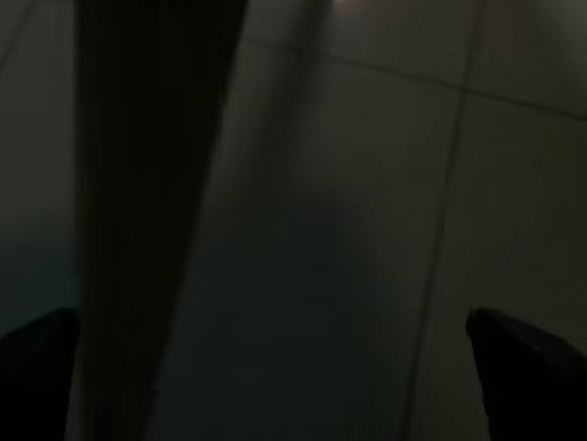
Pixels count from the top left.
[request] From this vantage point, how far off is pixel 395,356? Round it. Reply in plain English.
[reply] It's about 30 inches away.
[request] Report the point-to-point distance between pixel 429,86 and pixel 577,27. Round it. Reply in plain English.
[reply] Just about 9 inches.
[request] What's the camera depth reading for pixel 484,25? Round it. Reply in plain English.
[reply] That's 38 inches.
